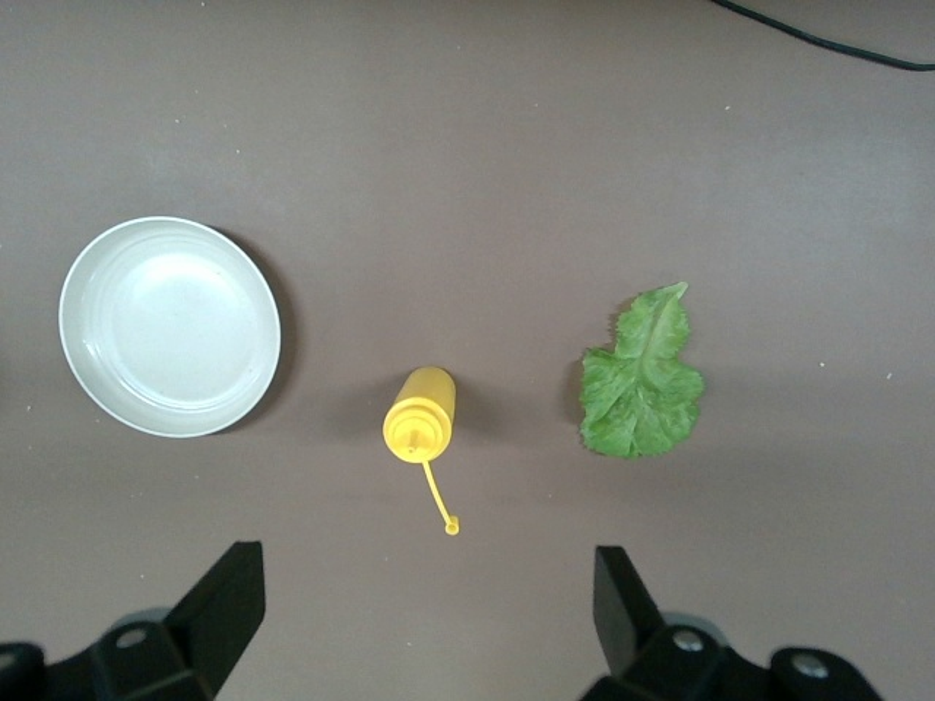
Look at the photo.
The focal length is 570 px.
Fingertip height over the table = 36.8 centimetres
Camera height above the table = 52.0 centimetres
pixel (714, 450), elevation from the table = 0.0 centimetres
